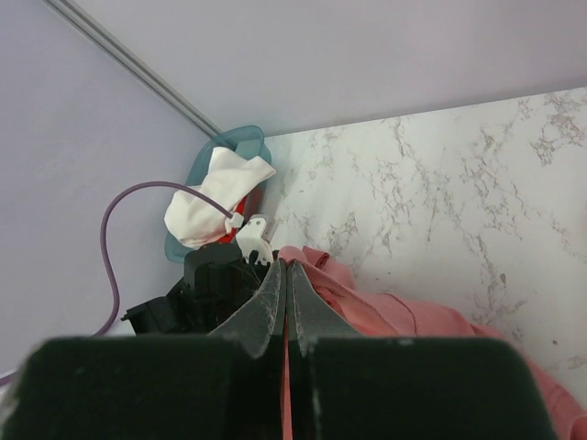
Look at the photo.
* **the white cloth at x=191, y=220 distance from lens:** 0.780 metres
